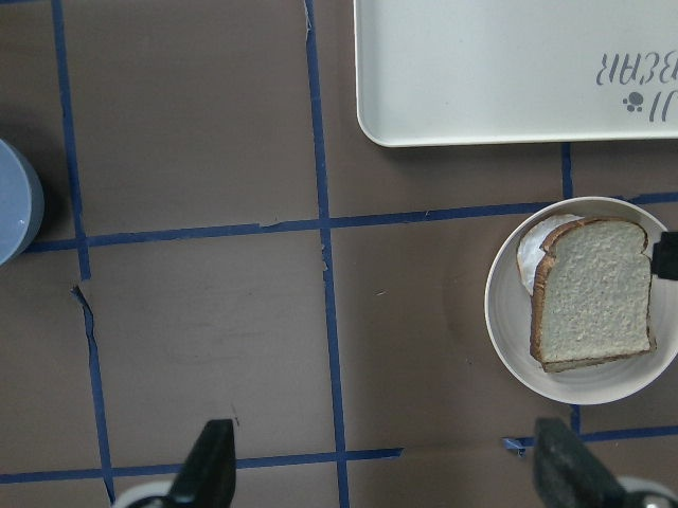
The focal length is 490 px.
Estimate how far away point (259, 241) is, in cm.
48.3
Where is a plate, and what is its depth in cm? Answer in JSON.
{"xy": [610, 381], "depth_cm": 48.3}
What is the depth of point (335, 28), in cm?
46.8
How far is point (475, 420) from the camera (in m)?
0.497
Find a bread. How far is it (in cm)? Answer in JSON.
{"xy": [591, 275], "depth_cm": 44.2}
